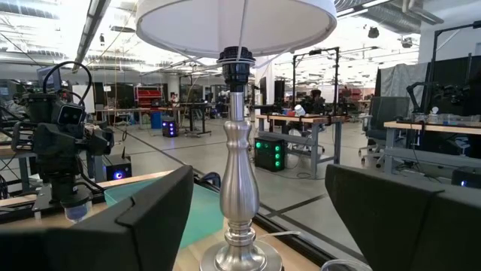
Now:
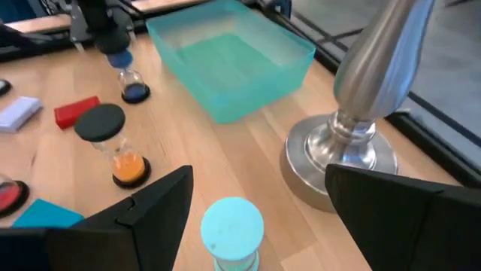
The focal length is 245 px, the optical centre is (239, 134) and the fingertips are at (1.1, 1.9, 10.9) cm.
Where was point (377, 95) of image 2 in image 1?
[241, 203]
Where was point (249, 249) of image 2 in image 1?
out of view
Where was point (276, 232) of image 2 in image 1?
out of view
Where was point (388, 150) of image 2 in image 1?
[277, 254]
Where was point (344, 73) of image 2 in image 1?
[223, 194]
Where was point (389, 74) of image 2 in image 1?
[242, 190]
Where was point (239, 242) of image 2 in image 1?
out of view
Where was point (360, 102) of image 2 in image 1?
[234, 210]
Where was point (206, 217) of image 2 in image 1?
out of view
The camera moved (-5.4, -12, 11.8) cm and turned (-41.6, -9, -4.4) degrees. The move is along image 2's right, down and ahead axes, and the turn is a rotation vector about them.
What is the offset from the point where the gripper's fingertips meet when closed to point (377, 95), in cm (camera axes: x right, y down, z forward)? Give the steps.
In image 1: (241, 203)
Lens distortion: small
Without the rotation = (241, 203) rotated by (41.6, 9, 4.4) degrees = (285, 16)
Shift in x = 285 - 377 = -92 px
Pixels from centre = 285 - 239 = 46 px
Depth = (focal length × move right - pixels from centre × move ahead) / shift = (245 × (-5.4) - 46 × 11.8) / (-92) = (-1323 - 542.8) / (-92) = -1865.8 / (-92) = 20.3 cm
Right of the camera = (x - centre x) × depth / focal length = (377 - 239) × 20.3 / 245 = 11.4 cm
Down from the camera = (y - centre y) × depth / focal length = (95 - 134) × 20.3 / 245 = -3.2 cm
Offset = (right, down, depth) - fingertips = (11.4, -3.2, 20.3) - (1.1, 1.9, 10.9) = (10.3, -5.1, 9.4) cm
Between the fingers? no
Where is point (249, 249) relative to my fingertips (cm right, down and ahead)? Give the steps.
In image 1: out of view, so can't triangulate
Estimated depth ≈ 15.8 cm
Right of the camera = (x - centre x) × depth / focal length = (249 - 239) × 15.8 / 245 = 0.6 cm
Down from the camera = (y - centre y) × depth / focal length = (249 - 134) × 15.8 / 245 = 7.4 cm
Offset = (right, down, depth) - fingertips = (0.6, 7.4, 15.8) - (1.1, 1.9, 10.9) = (-0.5, 5.5, 4.9) cm
Between the fingers? no
